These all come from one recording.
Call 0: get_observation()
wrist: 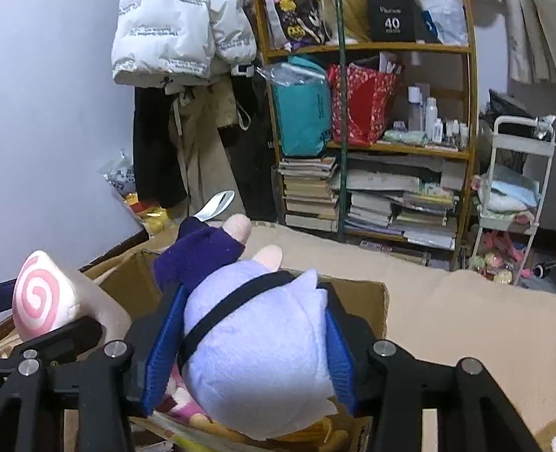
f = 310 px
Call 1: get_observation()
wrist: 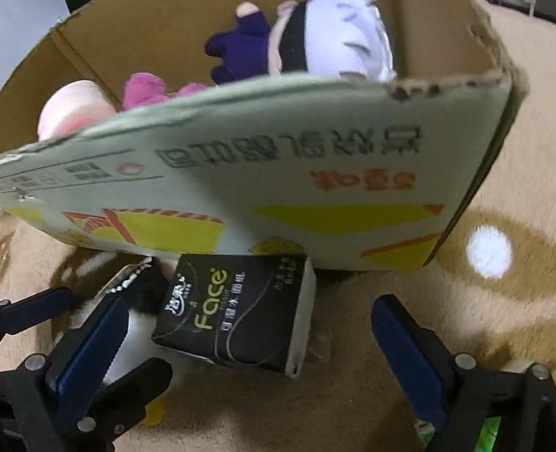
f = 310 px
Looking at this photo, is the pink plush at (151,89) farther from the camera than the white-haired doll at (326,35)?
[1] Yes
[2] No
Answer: 1
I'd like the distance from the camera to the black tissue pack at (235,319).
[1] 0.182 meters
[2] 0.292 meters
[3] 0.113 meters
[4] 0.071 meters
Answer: 3
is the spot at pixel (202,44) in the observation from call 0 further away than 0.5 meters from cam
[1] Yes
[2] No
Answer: 1
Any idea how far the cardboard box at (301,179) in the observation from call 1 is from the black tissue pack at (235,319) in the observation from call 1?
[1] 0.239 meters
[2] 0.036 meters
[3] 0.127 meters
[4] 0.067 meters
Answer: 4
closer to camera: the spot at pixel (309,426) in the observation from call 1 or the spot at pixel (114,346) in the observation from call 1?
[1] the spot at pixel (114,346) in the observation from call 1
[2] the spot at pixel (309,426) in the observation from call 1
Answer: 1
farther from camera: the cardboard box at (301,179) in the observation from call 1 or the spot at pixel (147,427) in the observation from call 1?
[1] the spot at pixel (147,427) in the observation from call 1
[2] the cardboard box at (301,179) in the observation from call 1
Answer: 1
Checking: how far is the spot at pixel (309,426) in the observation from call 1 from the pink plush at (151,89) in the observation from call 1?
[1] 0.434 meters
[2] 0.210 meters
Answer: 2
